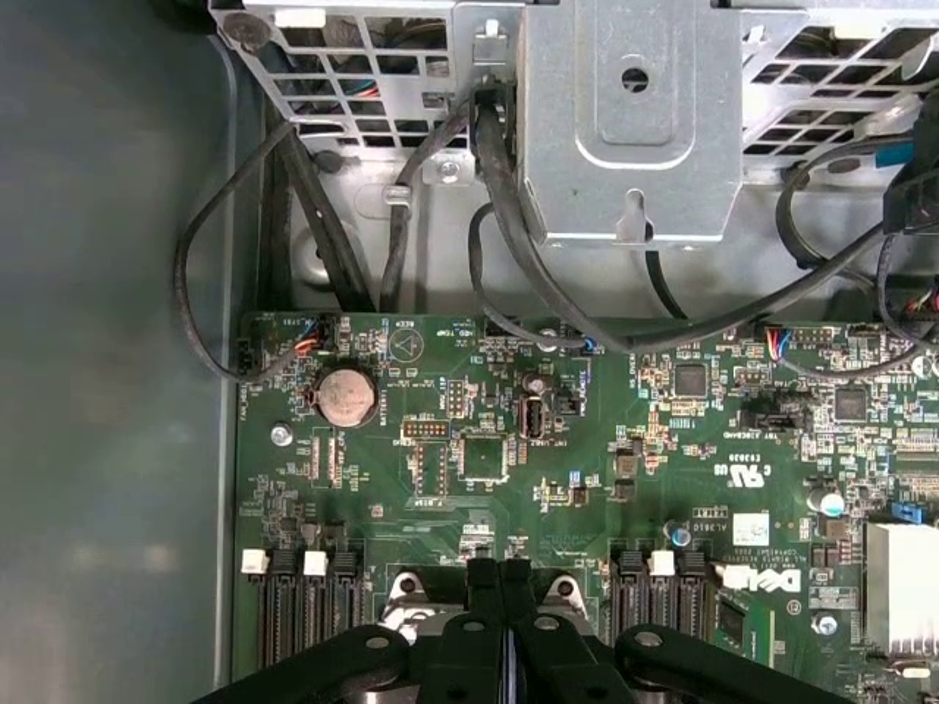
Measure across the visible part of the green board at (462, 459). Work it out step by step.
True size: about 22.7 cm
Endpoints: (238, 424), (863, 524)
Apparent size = sqrt((863 - 238)^2 + (524 - 424)^2) = 633 px
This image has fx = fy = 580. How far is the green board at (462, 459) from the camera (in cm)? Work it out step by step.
Depth = focal length * true size / apparent size = 580 * 22.7 / 633 = 20.8 cm
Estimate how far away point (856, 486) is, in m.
0.21
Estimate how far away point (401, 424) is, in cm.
20.9
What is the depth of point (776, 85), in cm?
16.5
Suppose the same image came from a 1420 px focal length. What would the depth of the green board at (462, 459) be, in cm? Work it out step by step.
Depth = focal length * true size / apparent size = 1420 * 22.7 / 633 = 50.9 cm
